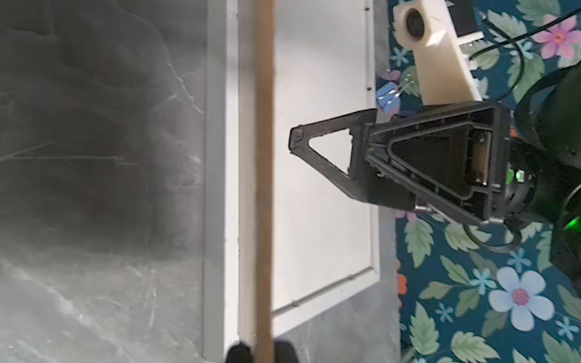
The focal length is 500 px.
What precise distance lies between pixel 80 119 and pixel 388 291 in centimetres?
60.3

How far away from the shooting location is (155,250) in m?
0.40

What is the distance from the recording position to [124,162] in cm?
37.0

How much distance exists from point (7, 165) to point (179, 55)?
0.17 m

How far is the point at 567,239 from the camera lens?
357 millimetres

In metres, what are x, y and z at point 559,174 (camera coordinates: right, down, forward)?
(0.185, -0.007, 0.355)

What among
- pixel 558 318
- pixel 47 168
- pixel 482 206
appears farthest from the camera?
pixel 558 318

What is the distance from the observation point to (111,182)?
0.36 metres

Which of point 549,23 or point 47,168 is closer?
point 47,168

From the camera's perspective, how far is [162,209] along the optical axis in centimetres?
40.6

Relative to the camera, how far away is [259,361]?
86 mm

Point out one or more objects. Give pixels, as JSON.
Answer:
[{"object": "board", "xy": [262, 26]}]

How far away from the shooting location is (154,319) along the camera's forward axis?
405 mm

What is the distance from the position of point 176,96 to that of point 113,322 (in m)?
0.17

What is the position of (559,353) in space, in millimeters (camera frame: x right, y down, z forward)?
(400, 231, 813)

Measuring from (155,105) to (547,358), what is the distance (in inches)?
28.40

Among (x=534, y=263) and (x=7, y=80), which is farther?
(x=534, y=263)

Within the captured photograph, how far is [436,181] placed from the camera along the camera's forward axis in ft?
0.92
